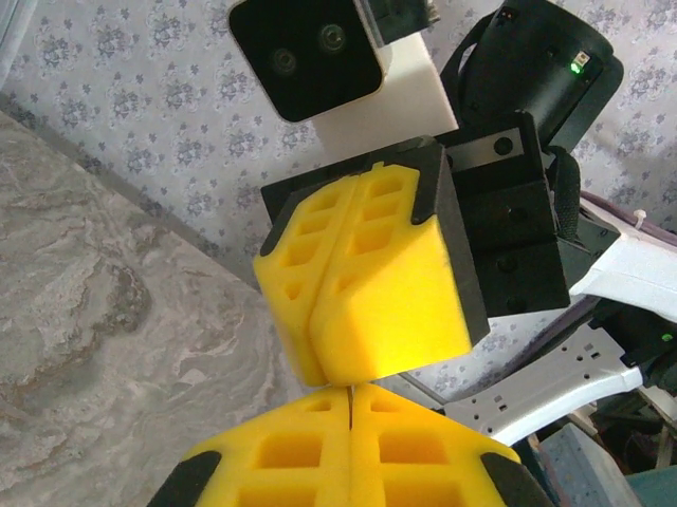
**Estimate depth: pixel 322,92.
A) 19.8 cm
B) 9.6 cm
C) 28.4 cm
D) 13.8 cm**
D

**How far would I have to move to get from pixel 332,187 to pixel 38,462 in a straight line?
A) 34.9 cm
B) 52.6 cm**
A

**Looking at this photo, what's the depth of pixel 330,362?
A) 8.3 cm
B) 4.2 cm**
A

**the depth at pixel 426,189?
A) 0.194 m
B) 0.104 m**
B

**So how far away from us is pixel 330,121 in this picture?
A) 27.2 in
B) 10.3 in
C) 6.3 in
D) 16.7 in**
C

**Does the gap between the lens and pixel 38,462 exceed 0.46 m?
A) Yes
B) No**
B

